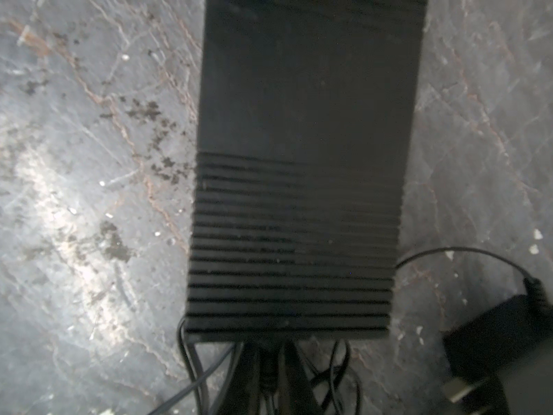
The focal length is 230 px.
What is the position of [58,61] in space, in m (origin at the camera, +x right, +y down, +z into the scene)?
(-0.073, -0.046, 0.077)

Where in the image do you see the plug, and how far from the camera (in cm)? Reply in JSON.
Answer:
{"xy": [268, 375], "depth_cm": 7.9}

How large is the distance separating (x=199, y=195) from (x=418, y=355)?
0.126 metres

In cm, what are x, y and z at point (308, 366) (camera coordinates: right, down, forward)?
(1.4, 6.6, 10.4)

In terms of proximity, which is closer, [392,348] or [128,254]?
[128,254]

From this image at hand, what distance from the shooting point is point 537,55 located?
0.375ft

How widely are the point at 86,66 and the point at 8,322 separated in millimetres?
89

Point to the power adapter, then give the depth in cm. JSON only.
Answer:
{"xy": [524, 359], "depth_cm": 9.6}

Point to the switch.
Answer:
(298, 144)

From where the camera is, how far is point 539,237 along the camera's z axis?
0.407ft

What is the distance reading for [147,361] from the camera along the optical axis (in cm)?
9.0

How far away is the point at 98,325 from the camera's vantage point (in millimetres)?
86

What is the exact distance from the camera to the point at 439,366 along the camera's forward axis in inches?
4.65

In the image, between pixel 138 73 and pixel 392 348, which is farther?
pixel 392 348

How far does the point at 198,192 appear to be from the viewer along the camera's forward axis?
0.210 ft

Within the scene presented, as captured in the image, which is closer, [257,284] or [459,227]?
[257,284]

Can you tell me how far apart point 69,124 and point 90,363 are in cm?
8.3

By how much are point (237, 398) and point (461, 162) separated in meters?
0.128

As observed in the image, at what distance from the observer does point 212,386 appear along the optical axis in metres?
0.096

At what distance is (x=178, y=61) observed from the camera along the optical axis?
84 mm

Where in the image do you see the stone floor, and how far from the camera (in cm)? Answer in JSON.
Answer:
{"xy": [61, 180], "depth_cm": 8.0}
